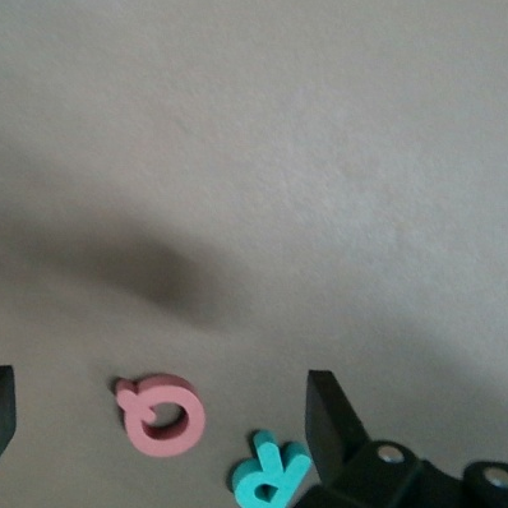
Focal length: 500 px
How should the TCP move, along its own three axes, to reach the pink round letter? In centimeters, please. left: 1.2; down: 1.5; forward: 2.7
